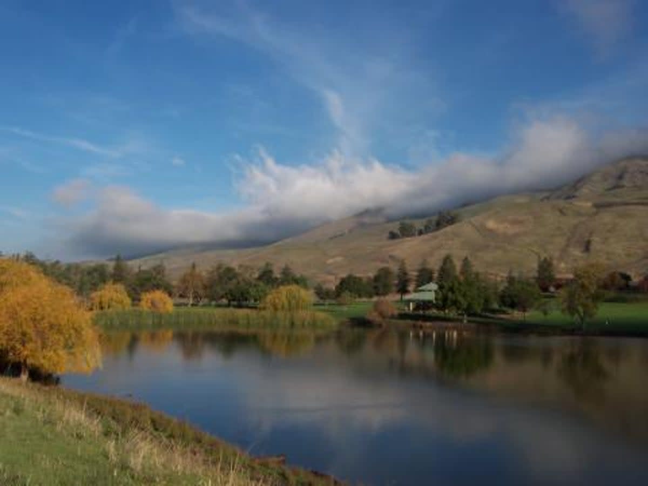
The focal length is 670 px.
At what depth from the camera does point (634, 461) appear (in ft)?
88.4

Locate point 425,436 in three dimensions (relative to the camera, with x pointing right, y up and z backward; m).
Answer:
(4.54, -8.66, -30.17)

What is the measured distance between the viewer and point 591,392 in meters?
42.8

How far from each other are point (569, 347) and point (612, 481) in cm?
4629

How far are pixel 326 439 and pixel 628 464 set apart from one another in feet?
40.2

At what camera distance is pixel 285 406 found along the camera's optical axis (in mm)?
36219

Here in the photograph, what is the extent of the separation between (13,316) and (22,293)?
171 centimetres

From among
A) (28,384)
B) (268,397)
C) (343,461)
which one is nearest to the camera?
(343,461)

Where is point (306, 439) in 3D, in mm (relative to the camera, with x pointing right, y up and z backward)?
(-742, -8586, -29328)

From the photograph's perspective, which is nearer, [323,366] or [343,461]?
[343,461]

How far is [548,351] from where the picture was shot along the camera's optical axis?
64.8 m

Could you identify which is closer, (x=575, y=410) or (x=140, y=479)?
(x=140, y=479)

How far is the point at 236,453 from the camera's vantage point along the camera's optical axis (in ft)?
78.6

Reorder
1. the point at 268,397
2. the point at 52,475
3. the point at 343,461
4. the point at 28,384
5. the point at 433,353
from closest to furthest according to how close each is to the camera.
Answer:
the point at 52,475
the point at 343,461
the point at 28,384
the point at 268,397
the point at 433,353

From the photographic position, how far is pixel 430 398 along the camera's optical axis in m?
39.8

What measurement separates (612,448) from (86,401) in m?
22.6

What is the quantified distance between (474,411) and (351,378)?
12.7 meters

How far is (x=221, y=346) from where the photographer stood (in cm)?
6644

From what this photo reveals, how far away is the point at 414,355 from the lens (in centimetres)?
6262

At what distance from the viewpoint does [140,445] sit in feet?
53.3

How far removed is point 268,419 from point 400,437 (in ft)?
23.1

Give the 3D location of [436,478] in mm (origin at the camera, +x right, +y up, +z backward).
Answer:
(4036, -8471, -24219)

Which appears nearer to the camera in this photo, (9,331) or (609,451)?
(609,451)
